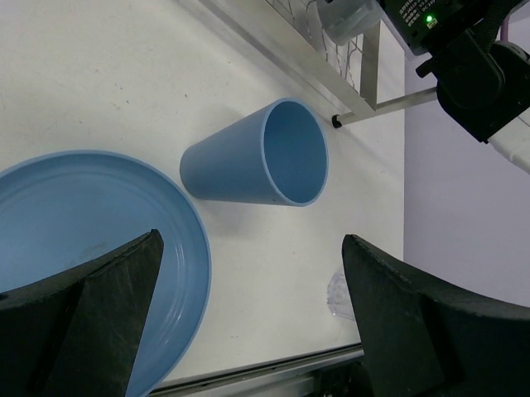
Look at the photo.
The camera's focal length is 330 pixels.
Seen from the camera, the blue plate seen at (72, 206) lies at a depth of 0.249 m.
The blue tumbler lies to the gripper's left.
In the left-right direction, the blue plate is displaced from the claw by 0.143 m to the left.
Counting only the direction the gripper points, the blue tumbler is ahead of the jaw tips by 0.106 m.
